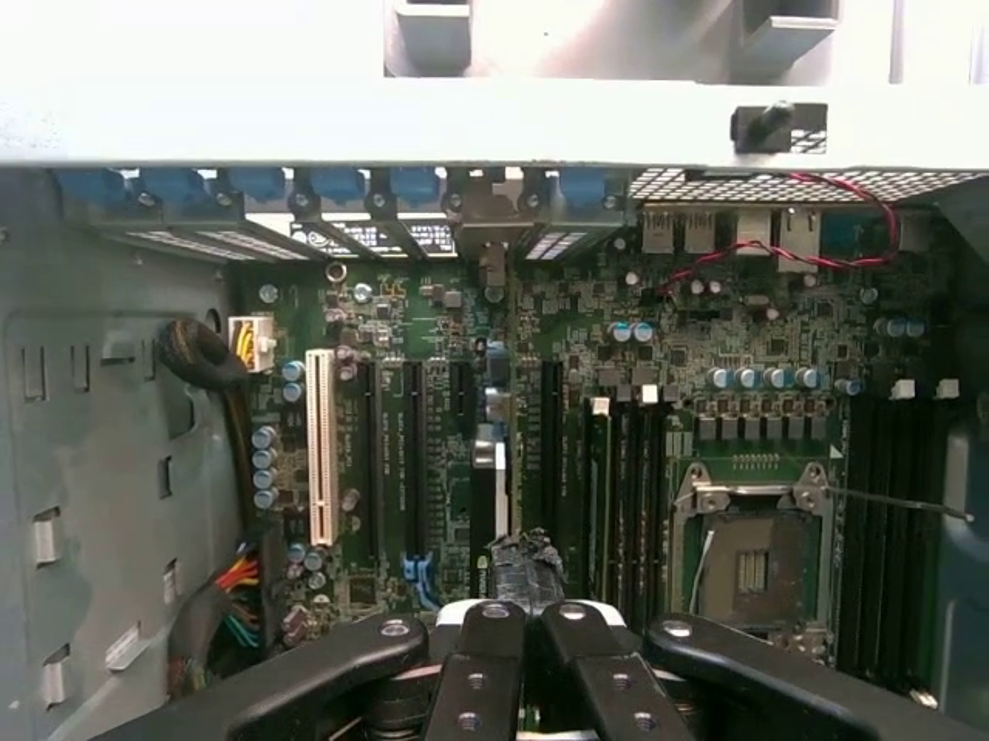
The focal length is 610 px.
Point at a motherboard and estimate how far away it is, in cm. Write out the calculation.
Pixel: (448, 405)
Opposite edges: (252, 420), (851, 439)
Span in pixels = √((851 − 252)² + (439 − 420)²) = 599 px
True span ≈ 27.6 cm
Depth = focal length × true span ÷ span in pixels = 610 × 27.6 ÷ 599 = 28.1 cm
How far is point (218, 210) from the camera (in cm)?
16.0
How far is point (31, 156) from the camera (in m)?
0.12
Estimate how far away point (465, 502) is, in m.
0.28
